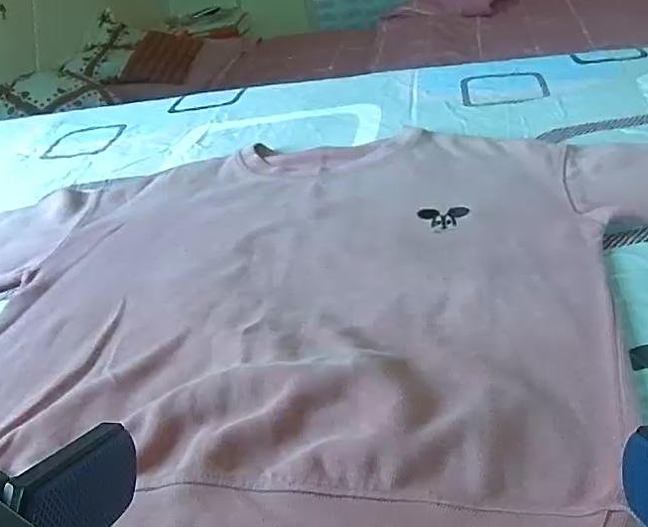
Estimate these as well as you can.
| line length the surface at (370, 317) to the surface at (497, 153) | 0.285 metres |
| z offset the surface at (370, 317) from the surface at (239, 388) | 0.073 metres |
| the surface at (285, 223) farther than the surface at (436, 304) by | 0.150 metres |
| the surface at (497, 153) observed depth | 0.723 metres |
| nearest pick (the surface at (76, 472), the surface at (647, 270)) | the surface at (76, 472) |
